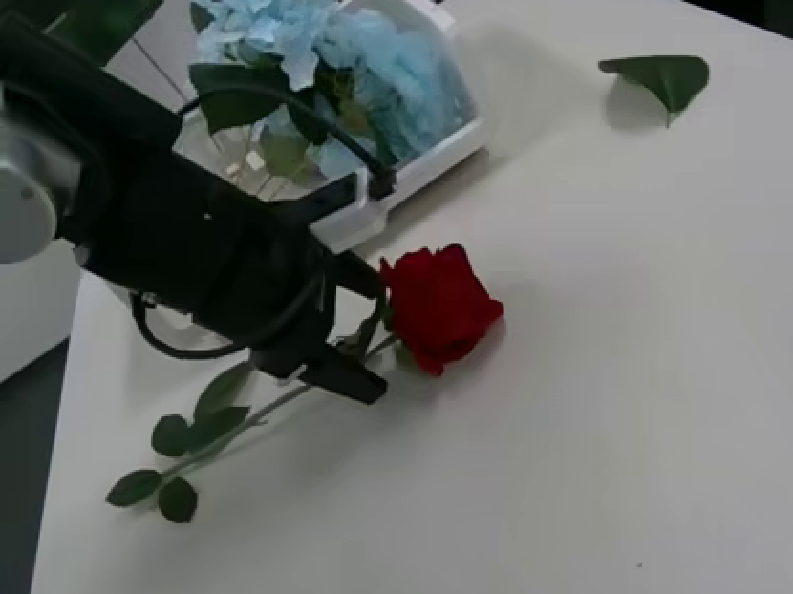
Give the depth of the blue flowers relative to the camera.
0.650 m
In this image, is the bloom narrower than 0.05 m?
No
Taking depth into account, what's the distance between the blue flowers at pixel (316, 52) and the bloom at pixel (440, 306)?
0.292 m
